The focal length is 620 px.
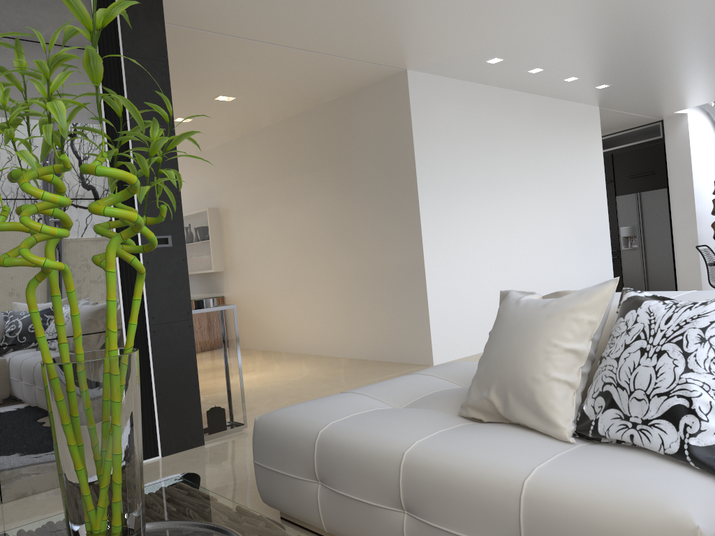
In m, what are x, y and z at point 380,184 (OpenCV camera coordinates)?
(0.24, -0.87, 6.43)

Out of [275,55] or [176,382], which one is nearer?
[176,382]

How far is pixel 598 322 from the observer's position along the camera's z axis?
2034 mm

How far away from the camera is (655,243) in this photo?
33.7 feet

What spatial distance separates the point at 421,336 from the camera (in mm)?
6153

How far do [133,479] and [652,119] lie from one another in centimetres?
1037

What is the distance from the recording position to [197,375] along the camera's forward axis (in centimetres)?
398

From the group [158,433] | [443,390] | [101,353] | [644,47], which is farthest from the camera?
[644,47]

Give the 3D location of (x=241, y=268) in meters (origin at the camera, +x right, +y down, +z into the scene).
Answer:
(-1.61, 0.00, 8.61)

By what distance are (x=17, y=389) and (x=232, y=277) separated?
18.2 feet

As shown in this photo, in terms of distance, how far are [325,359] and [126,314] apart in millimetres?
3626

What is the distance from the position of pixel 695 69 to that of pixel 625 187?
152 inches

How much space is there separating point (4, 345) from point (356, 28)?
10.9 ft

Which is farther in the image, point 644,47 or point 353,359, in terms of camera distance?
point 353,359

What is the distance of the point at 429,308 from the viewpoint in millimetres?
6067

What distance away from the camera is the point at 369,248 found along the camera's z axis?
6.63m

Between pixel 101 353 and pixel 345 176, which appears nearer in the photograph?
pixel 101 353

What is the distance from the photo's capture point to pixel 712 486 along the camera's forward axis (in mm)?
1510

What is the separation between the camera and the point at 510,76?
6.60 meters

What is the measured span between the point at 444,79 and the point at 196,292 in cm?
529

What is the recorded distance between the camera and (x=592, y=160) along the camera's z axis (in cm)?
835

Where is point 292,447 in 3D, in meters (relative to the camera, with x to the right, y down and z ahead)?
(-0.26, 0.71, 2.46)

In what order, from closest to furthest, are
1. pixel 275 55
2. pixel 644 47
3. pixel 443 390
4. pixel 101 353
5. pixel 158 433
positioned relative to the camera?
pixel 101 353 < pixel 443 390 < pixel 158 433 < pixel 275 55 < pixel 644 47
